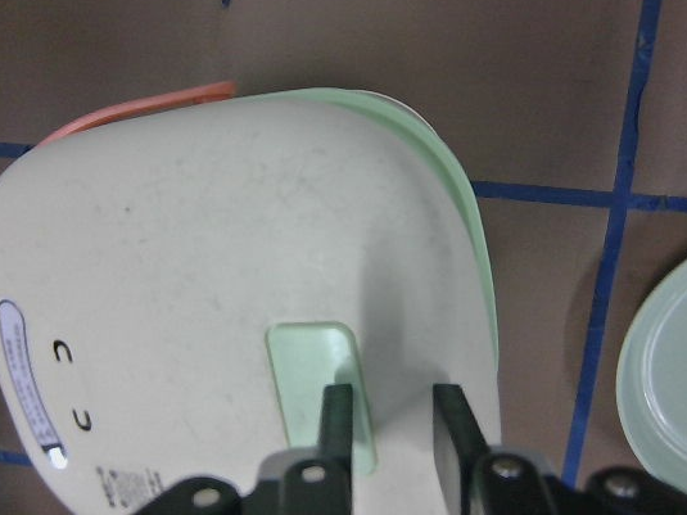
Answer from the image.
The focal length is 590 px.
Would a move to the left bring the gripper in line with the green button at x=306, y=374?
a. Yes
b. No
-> a
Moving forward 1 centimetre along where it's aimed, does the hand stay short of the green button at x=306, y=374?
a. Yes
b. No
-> a
